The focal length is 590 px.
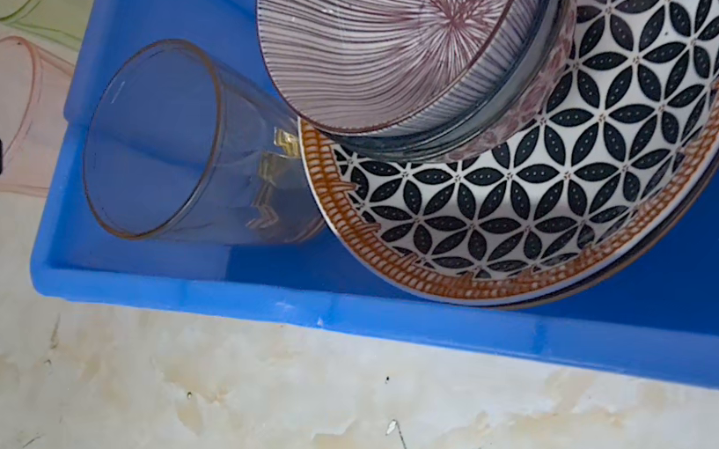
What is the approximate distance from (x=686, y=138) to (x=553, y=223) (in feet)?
0.20

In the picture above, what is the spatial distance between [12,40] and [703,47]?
38.2 cm

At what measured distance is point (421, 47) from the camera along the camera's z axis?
0.783ft

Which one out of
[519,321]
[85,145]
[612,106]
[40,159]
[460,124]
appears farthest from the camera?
[40,159]

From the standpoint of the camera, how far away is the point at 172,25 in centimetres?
36.0

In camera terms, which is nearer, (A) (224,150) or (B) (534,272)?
(B) (534,272)

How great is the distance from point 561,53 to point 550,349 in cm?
9.8

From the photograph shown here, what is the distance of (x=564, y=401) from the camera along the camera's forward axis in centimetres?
24.4

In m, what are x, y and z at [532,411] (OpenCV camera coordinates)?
(0.077, 0.078, 0.253)

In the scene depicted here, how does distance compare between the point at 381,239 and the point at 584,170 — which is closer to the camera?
the point at 584,170

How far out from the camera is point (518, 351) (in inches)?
6.34

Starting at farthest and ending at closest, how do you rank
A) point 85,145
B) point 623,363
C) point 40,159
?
point 40,159, point 85,145, point 623,363

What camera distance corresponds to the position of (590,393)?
0.779 feet

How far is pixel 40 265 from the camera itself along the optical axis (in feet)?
1.05

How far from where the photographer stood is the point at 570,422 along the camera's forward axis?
241 millimetres

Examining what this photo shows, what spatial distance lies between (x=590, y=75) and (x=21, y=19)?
343mm

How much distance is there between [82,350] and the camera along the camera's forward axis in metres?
0.46

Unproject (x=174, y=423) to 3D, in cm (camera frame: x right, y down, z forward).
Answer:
(-9.9, 10.8, 39.1)

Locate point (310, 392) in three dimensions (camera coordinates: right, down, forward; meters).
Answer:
(-0.021, 0.082, 0.334)

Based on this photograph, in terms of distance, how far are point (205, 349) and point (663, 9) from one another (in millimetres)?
308

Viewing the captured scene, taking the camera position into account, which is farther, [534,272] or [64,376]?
[64,376]

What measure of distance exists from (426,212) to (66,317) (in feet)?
1.03

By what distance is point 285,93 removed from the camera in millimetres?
220
